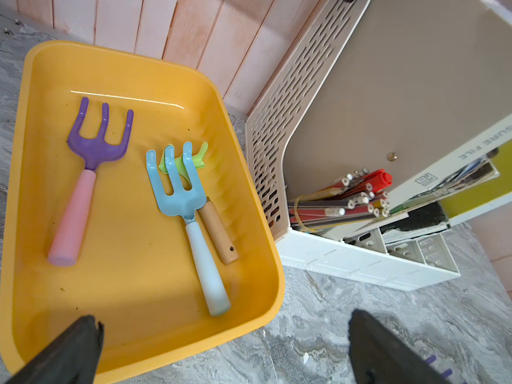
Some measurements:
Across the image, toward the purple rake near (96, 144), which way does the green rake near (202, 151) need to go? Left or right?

left

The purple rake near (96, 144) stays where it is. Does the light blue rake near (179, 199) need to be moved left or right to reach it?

left

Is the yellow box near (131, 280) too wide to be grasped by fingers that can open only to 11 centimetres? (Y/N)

Y

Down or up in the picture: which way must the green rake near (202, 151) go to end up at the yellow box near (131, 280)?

down

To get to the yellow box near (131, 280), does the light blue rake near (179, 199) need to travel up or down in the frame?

down

